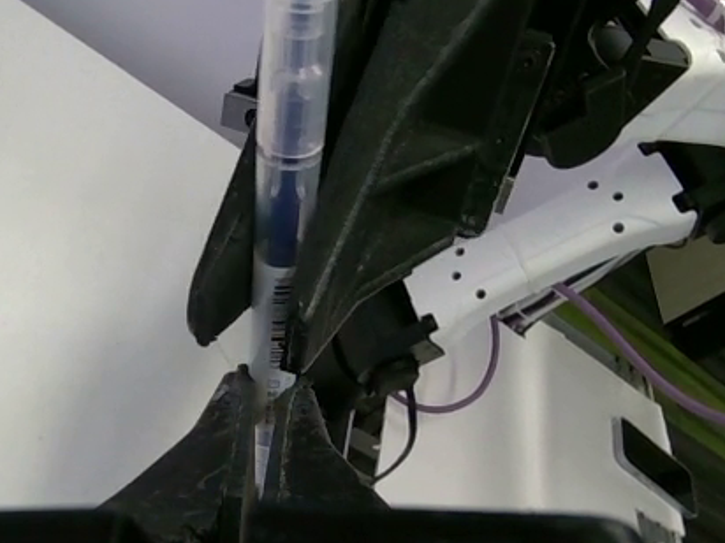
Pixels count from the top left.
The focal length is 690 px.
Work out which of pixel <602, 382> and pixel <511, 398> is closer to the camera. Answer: I'd say pixel <511, 398>.
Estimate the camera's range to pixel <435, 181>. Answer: Around 16.5 centimetres.
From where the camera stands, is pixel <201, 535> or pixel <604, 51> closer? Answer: Pixel <201, 535> is closer to the camera.
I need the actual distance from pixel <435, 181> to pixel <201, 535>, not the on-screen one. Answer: Somewhere around 11.3 centimetres.
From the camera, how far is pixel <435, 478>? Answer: Close to 65.7 centimetres.
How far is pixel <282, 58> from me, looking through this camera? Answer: About 10.1 centimetres from the camera.
